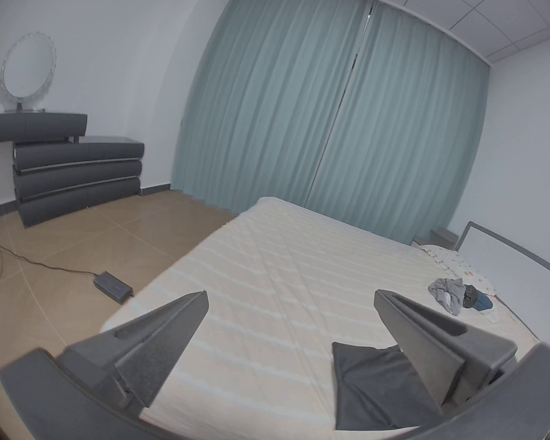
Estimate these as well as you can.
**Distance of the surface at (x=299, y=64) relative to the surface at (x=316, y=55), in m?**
Best guess: 0.200 meters.

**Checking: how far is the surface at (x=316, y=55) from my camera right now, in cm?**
Estimated at 132.8 centimeters.

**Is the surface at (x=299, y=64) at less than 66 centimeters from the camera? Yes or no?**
no

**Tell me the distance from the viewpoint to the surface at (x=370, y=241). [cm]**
Approximately 125.5 centimeters.

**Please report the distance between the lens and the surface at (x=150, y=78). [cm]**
About 127.7 centimeters.

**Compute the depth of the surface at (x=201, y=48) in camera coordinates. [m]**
Somewhere near 1.410 meters.

